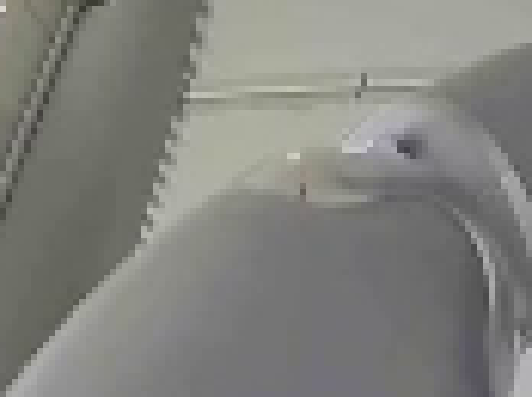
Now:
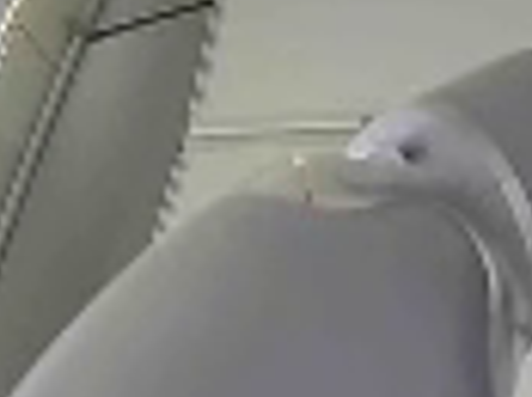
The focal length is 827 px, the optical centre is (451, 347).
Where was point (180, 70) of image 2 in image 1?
[175, 37]
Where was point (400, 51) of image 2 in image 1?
[395, 11]
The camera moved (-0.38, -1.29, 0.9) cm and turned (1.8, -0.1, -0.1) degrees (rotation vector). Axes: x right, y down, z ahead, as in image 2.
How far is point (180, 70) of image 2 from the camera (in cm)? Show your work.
Match in image 1: (175, 37)
Lens distortion: too large to triangulate
Depth ≈ 192.7 cm
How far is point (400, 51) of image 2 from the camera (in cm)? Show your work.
Match in image 1: (395, 11)
Lens distortion: too large to triangulate
Depth ≈ 125.9 cm
